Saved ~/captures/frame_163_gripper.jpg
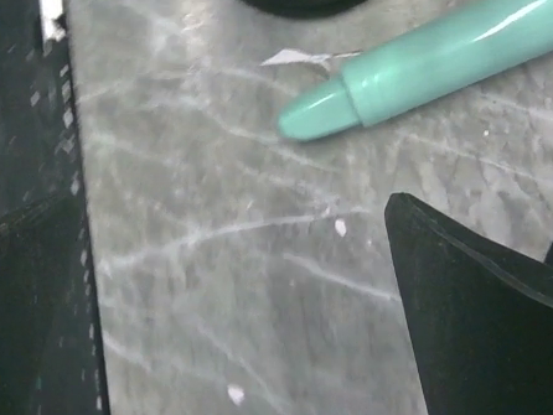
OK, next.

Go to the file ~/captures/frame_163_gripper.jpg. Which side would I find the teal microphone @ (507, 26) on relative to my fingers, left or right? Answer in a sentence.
Relative to the end effector, the teal microphone @ (507, 26) falls on the right.
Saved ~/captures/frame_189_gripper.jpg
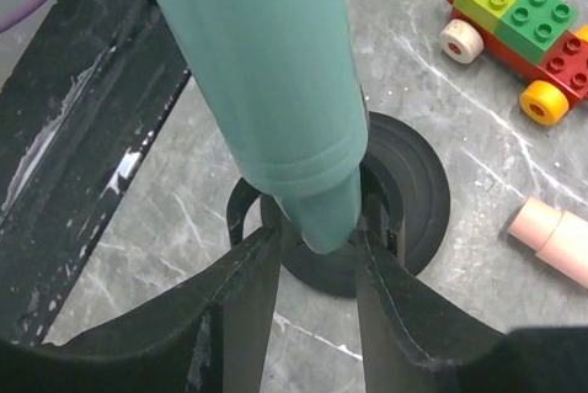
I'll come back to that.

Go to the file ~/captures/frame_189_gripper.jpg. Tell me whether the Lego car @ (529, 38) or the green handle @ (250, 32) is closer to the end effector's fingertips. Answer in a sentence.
Considering the Lego car @ (529, 38) and the green handle @ (250, 32), the one nearest the gripper tips turns out to be the green handle.
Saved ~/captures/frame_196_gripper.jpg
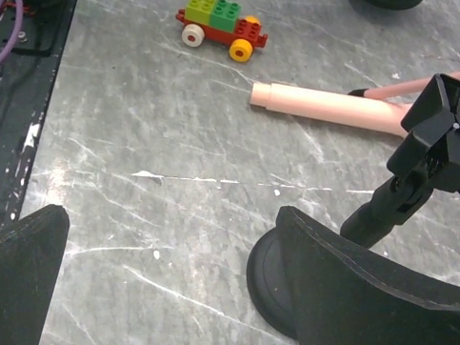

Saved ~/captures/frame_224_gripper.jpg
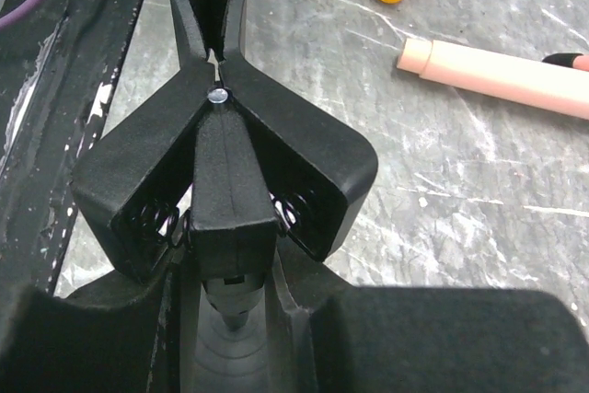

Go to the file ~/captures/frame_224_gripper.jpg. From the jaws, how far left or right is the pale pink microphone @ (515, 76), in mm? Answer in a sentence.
The sideways correction needed to align the end effector with the pale pink microphone @ (515, 76) is 210 millimetres right.
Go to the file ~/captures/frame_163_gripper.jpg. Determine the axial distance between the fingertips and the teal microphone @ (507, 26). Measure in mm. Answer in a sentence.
Depth-wise, along the approach, the teal microphone @ (507, 26) lies in front of the fingers by 93 millimetres.
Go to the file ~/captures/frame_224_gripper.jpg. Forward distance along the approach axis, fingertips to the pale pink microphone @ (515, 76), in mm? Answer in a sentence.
Along the gripper's pointing direction, the pale pink microphone @ (515, 76) lies ahead of the fingertips by 171 millimetres.
